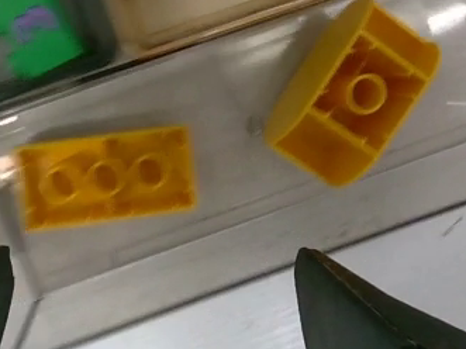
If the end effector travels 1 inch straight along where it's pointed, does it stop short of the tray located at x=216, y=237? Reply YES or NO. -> YES
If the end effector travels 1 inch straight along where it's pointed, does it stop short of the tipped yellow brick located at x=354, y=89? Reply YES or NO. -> YES
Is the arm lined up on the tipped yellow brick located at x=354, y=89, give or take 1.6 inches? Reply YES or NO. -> NO
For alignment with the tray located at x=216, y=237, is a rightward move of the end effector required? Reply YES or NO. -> YES
